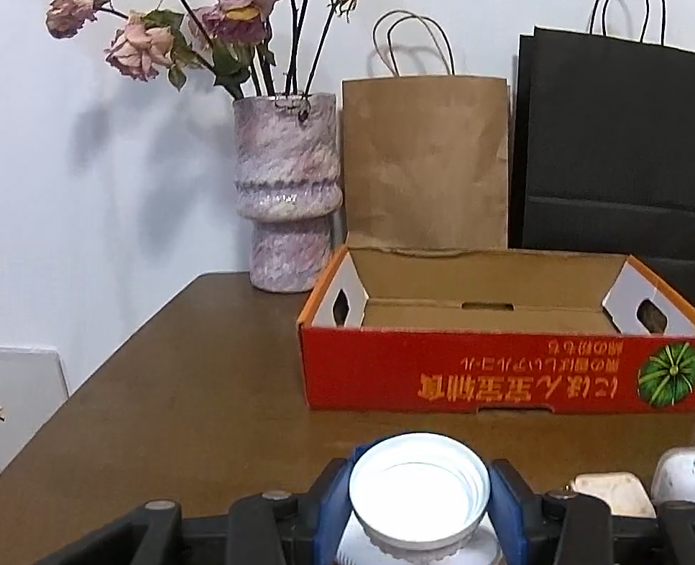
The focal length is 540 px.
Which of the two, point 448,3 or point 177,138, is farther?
point 177,138

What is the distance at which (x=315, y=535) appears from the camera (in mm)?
98

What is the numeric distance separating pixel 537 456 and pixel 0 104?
37.96 inches

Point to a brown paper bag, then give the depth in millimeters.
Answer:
(426, 153), 635 millimeters

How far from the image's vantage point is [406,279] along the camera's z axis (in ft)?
1.972

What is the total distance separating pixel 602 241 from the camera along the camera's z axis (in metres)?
0.583

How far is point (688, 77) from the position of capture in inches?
19.93

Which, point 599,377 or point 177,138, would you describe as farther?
point 177,138

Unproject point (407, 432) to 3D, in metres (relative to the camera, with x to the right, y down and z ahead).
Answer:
(0.042, 0.108, 0.378)

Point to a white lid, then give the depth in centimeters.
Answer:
(420,492), 13.8 centimeters

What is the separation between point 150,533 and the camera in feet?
0.272

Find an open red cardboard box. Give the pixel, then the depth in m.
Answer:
(502, 374), 0.377 m

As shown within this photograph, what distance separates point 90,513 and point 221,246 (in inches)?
20.61

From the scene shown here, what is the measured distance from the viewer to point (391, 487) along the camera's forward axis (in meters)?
0.140

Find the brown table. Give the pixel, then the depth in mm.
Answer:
(196,406), 422 mm

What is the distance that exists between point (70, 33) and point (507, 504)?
704mm

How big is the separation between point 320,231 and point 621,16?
499 mm

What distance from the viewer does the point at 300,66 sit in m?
0.683

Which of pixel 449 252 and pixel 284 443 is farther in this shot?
pixel 449 252

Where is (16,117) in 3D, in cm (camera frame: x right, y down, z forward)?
(-57.4, -29.3, 76.5)

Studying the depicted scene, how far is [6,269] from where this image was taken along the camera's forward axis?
85.9cm
